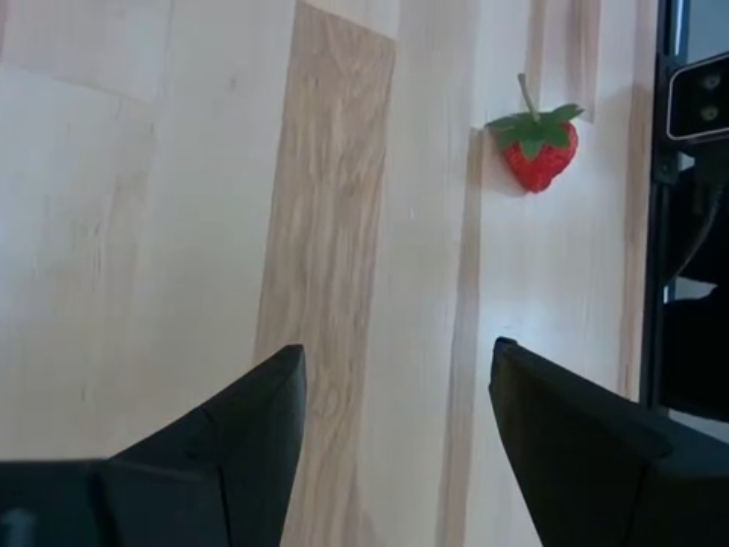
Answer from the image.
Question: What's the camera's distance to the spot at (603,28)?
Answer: 283 millimeters from the camera.

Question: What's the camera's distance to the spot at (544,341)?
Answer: 250 millimeters from the camera.

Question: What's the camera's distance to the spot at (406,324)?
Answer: 208 millimeters from the camera.

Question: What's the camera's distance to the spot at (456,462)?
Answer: 219 millimeters from the camera.

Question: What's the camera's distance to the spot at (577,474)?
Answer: 72 millimeters from the camera.

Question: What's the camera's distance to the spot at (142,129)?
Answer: 159 millimeters from the camera.

